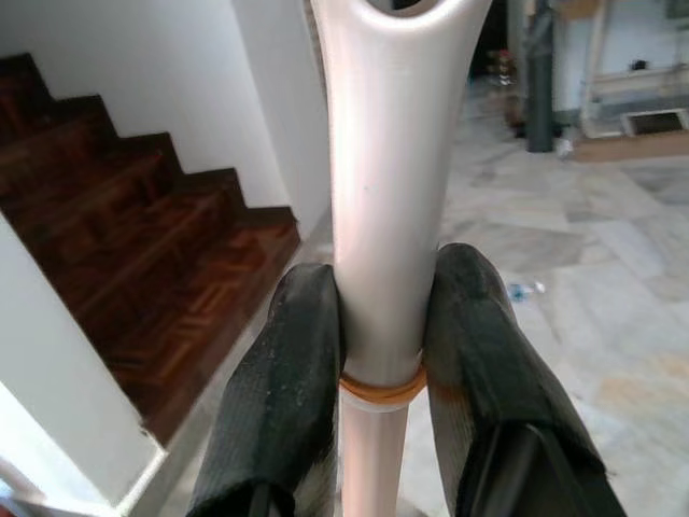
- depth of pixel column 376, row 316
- Pixel column 376, row 316 sits about 8.5 cm away.
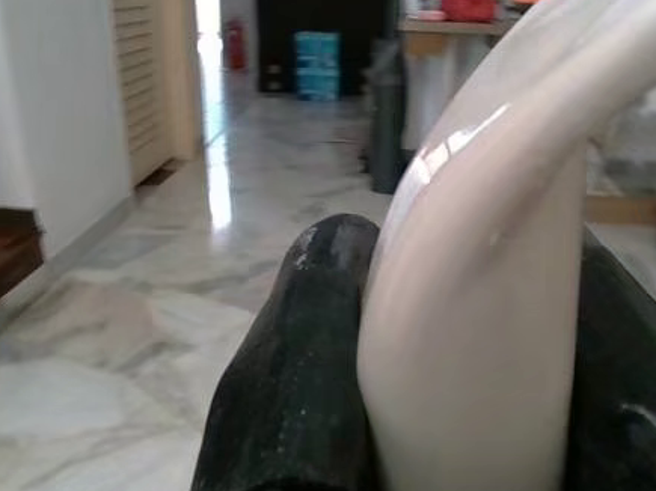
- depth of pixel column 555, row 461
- Pixel column 555, row 461 sits about 6.0 cm away.
